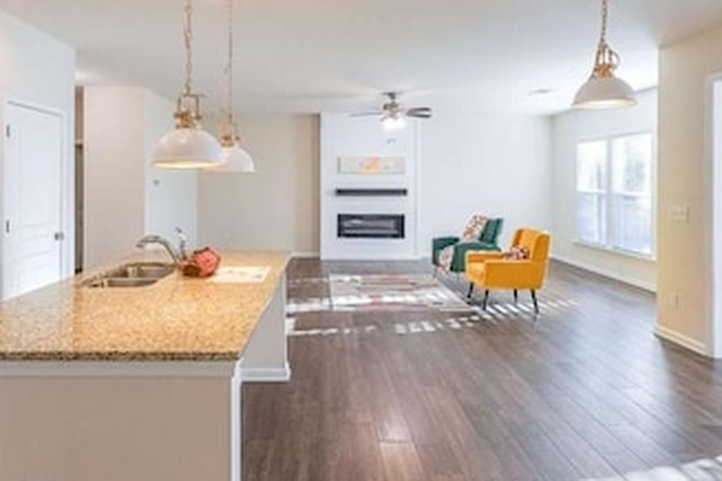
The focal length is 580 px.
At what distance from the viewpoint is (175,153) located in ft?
8.33

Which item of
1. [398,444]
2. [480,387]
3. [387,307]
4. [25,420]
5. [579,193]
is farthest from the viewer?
[579,193]

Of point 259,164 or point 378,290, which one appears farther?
point 259,164

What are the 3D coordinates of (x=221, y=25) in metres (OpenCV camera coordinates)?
(-1.11, -1.72, 4.36)

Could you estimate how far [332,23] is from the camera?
436 centimetres

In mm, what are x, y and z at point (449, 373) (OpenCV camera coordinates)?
(644, 977, 4501)

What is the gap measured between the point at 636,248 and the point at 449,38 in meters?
4.85

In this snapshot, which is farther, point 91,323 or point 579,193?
point 579,193

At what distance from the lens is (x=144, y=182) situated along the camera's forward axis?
24.3 ft

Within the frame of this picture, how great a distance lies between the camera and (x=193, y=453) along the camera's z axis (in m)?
1.83

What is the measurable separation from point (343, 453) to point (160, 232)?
5693mm

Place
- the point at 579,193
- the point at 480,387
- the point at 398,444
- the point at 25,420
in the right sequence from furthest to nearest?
the point at 579,193 → the point at 480,387 → the point at 398,444 → the point at 25,420

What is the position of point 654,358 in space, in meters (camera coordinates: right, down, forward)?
(2.37, 0.93, 4.99)

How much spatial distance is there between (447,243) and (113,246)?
477 centimetres

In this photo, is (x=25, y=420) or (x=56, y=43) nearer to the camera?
(x=25, y=420)

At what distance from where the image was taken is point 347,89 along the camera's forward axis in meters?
7.48

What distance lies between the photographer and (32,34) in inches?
167

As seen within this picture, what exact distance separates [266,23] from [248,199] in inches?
241

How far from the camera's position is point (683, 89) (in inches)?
204

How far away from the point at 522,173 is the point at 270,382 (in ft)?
25.4

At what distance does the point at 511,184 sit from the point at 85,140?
721 cm

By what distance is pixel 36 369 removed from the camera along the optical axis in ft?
5.79

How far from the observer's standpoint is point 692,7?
415 centimetres
